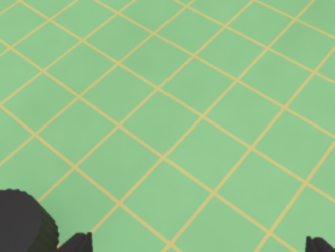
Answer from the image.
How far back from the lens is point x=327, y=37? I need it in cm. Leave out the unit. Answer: 28.3
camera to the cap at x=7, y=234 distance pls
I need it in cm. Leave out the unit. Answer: 19.2
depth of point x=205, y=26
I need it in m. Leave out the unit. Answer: 0.300
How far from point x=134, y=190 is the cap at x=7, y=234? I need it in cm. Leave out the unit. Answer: 7.0
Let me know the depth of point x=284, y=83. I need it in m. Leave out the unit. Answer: 0.263
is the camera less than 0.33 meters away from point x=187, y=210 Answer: Yes.
